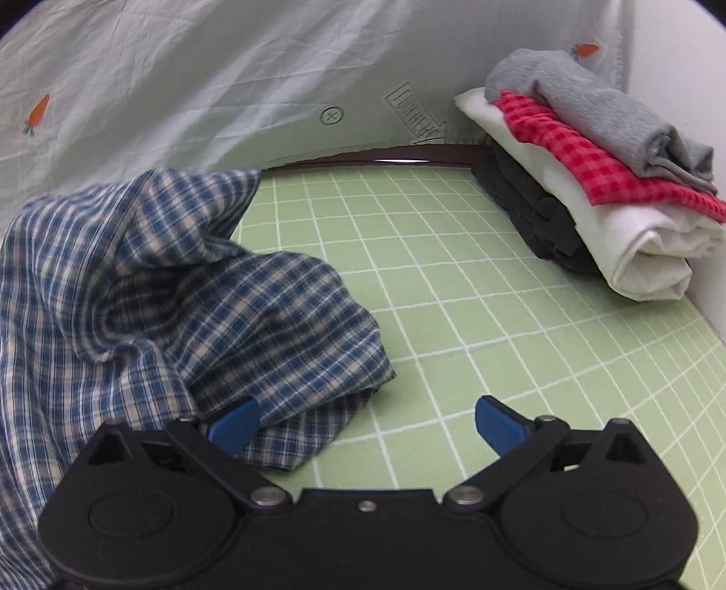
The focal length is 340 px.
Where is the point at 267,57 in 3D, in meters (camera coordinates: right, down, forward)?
(-0.115, -0.285, 0.280)

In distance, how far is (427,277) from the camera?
0.270m

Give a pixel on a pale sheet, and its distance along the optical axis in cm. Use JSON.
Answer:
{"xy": [204, 77], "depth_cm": 27.8}

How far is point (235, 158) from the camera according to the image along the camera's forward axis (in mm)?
347

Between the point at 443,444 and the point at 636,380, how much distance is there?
181mm

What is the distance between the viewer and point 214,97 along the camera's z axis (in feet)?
0.974

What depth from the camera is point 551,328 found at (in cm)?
24.2

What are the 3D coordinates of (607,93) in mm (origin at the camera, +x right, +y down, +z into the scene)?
(192, -180, 179)

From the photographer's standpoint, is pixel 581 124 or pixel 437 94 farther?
pixel 437 94

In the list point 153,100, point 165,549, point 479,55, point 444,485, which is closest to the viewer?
point 165,549

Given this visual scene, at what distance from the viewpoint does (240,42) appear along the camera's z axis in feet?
0.855

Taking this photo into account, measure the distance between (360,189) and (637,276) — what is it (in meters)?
0.306

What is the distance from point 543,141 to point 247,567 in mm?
301

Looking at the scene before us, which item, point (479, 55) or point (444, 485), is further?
point (479, 55)

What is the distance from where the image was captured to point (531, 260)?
0.304 metres

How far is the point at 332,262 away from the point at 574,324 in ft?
0.688

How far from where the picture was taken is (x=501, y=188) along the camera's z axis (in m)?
0.353

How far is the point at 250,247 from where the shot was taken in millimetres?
281
